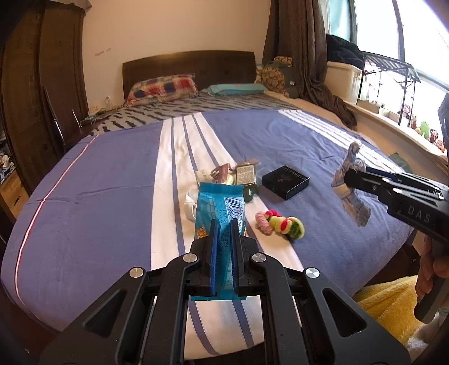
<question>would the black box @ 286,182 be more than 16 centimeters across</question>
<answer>No.</answer>
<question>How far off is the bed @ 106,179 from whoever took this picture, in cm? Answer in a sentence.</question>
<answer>Looking through the camera, the bed @ 106,179 is about 38.3 centimeters away.</answer>
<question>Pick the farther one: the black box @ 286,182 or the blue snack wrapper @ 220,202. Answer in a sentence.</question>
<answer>Of the black box @ 286,182 and the blue snack wrapper @ 220,202, the one sitting further away is the black box.</answer>
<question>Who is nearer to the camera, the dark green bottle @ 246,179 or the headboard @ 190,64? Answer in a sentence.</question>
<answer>From the camera's viewpoint, the closer of the dark green bottle @ 246,179 and the headboard @ 190,64 is the dark green bottle.</answer>
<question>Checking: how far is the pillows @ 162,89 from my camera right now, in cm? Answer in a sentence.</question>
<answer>The pillows @ 162,89 sits 127.6 centimeters from the camera.</answer>
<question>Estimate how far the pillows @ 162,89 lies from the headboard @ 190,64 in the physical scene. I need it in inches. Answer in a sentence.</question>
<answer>The pillows @ 162,89 lies at a distance from the headboard @ 190,64 of about 20.3 inches.</answer>
